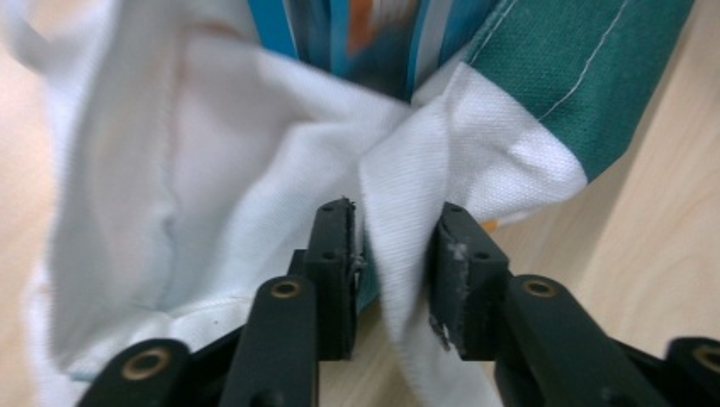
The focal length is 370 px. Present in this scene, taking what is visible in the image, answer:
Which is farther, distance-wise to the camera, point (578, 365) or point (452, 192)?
point (452, 192)

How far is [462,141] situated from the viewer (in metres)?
0.12

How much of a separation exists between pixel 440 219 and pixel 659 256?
101 mm

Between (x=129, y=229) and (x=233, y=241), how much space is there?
0.04 meters

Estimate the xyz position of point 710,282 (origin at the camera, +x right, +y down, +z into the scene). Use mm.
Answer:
(125, 28, 130)

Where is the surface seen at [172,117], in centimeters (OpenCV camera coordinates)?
(-8.2, -3.7, 16.1)

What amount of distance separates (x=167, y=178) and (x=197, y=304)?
0.06 metres

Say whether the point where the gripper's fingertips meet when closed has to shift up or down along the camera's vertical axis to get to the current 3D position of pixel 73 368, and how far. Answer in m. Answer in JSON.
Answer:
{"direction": "down", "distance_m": 0.049}

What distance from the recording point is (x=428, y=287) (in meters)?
0.09

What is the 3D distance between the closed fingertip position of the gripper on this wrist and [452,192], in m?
0.03

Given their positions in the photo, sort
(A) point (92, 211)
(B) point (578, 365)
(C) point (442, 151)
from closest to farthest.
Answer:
(B) point (578, 365), (C) point (442, 151), (A) point (92, 211)

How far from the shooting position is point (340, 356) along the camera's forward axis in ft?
0.25

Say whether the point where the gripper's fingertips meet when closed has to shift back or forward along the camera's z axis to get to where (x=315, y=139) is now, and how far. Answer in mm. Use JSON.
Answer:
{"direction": "forward", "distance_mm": 32}

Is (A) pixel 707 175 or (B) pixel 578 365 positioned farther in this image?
(A) pixel 707 175

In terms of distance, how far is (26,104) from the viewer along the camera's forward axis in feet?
0.64

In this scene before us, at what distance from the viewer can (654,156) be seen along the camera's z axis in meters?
0.16

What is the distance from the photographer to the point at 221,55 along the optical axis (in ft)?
0.51

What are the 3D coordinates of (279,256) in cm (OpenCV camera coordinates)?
(-3.1, 2.2, 14.6)

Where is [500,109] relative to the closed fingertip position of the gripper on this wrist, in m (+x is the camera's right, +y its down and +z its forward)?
(0.034, -0.036, 0.002)

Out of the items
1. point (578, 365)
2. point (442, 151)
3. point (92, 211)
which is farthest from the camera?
point (92, 211)

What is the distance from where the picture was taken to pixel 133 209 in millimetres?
153

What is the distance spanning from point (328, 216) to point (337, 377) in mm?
58

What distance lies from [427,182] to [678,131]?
0.14 metres

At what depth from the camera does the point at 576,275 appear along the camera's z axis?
0.13 m

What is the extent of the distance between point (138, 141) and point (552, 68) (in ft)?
0.54

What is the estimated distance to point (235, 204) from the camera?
15.8 cm

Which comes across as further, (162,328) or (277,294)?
(162,328)
